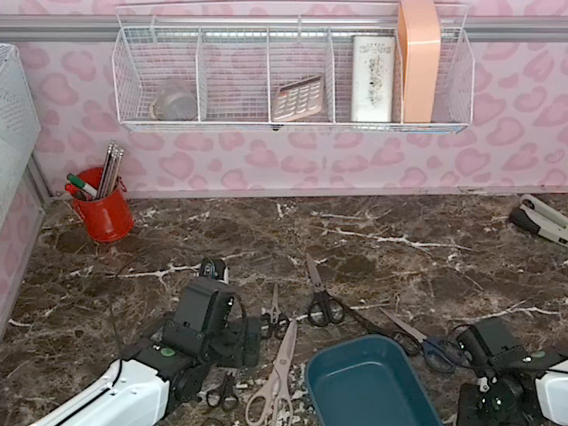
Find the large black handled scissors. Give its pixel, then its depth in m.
(325, 309), 1.047 m
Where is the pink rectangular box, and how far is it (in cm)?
(420, 39), 82.4 cm
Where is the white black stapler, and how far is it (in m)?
(550, 223), 1.150 m
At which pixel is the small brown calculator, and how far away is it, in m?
(304, 96), 0.963 m
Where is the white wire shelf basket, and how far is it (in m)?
(332, 66), 0.905 m
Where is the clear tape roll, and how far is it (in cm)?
(171, 104), 94.7 cm
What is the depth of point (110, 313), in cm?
105.6
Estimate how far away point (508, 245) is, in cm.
114.6
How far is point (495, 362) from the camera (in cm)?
73.1
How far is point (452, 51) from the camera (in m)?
0.98
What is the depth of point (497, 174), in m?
1.25
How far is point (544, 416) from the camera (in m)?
0.65
